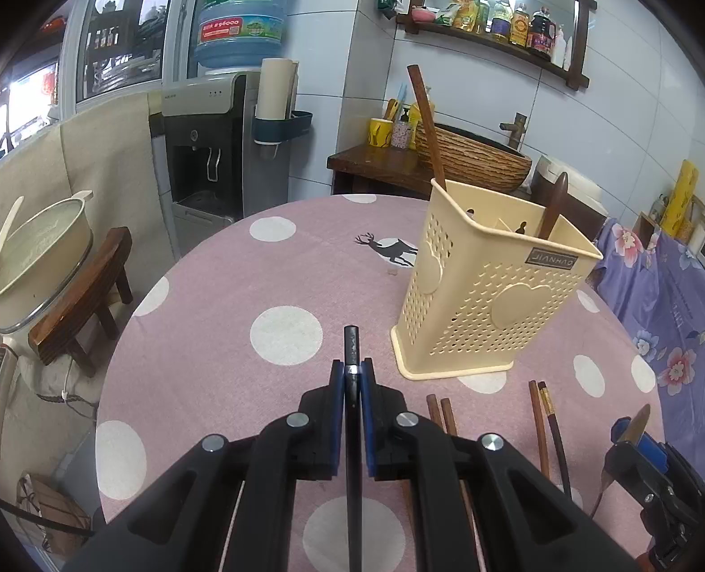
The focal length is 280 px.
<question>Quick check: how far is point x=336, y=405 from point x=201, y=86 in cm?</question>
<answer>76 centimetres</answer>
<question>How much distance separates the camera from point x=156, y=182 in cm?</question>
<answer>68 centimetres</answer>
<question>What's the z-distance of point x=336, y=405 from the camera in cm?</question>
<answer>9 centimetres</answer>
<question>Measure the straight-line distance from point x=338, y=406 to point x=281, y=407. Answer in cm.</question>
<answer>13 centimetres</answer>
<question>Point x=565, y=256 is how far from the camera in cm?</question>
<answer>14 centimetres</answer>
<question>Point x=338, y=406 is how far from the camera in cm?</question>
<answer>9 centimetres</answer>
<question>Let me know the depth of point x=328, y=220. Answer in cm.</question>
<answer>42 centimetres</answer>
<question>How far from point x=565, y=256 is point x=156, y=182 in cm?</question>
<answer>100 centimetres</answer>
